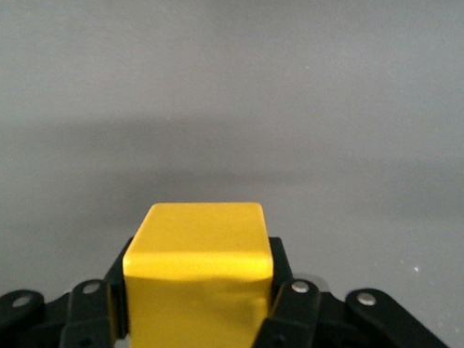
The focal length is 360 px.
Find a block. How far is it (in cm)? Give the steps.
Position in the image: (199, 268)
Endpoints: (124, 278), (272, 278)
Size in pixels = 272 - 124 = 148 px
Real size ≈ 4.9 cm
Depth = focal length * real size / size in pixels = 360 * 4.9 / 148 = 11.9 cm
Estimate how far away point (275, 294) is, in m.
0.123
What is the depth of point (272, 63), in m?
0.334
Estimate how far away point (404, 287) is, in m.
0.374
